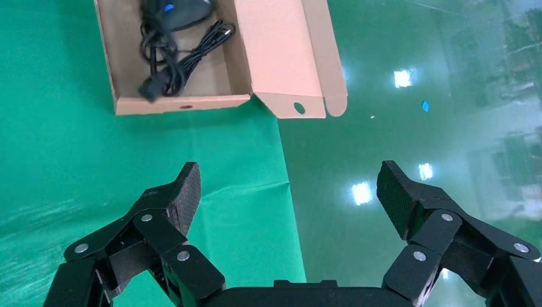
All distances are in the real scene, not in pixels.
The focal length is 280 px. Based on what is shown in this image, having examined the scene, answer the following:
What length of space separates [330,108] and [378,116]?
126 millimetres

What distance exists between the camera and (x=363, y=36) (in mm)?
557

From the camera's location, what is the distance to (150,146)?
13.05 inches

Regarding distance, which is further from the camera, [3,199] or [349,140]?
[349,140]

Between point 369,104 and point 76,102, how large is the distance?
0.46 meters

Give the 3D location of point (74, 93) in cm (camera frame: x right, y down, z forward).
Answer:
(-21.9, -7.0, 30.5)

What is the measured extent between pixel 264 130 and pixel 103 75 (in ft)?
0.70

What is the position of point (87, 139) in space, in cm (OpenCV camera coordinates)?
(-20.4, -1.9, 30.4)

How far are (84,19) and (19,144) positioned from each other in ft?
0.52

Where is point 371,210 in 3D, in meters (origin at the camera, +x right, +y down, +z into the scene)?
(0.175, 0.094, 0.491)

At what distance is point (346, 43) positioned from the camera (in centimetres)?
52.4

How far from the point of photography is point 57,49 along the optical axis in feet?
1.00

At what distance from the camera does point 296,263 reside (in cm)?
39.7

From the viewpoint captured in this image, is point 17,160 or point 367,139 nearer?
point 17,160

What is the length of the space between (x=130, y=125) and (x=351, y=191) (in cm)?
34.8

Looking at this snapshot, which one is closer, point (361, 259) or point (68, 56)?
point (68, 56)

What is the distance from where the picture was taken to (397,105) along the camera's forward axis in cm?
58.1

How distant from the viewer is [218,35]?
0.37 metres

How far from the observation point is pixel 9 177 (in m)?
0.27

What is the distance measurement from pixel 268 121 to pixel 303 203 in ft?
0.44

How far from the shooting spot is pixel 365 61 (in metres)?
0.55
